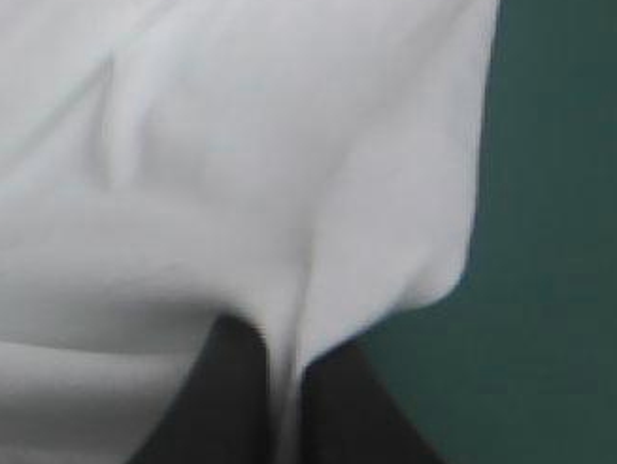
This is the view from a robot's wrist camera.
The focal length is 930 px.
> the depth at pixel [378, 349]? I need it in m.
About 0.309 meters
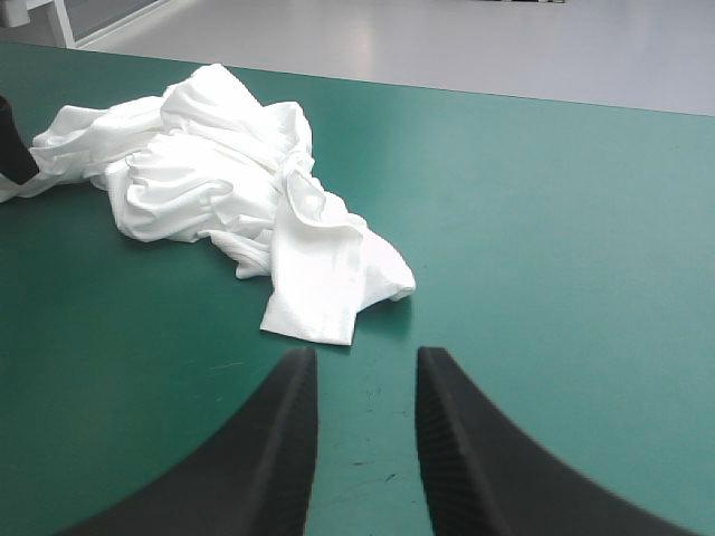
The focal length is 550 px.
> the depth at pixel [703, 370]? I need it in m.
About 0.365 meters
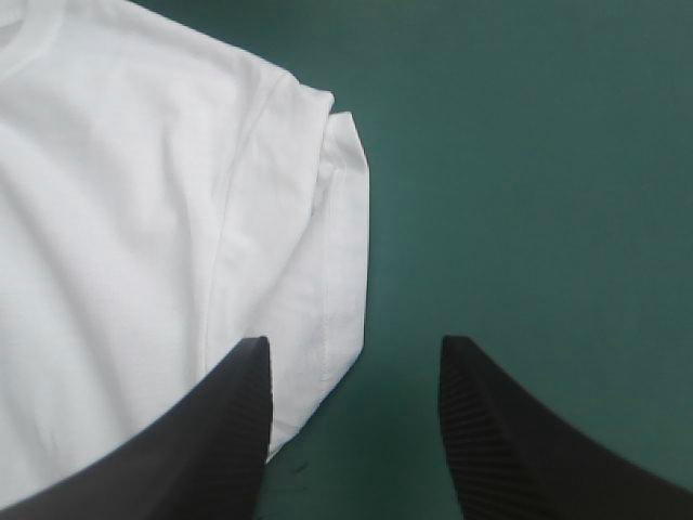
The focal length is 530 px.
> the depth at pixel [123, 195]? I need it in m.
About 0.327 meters
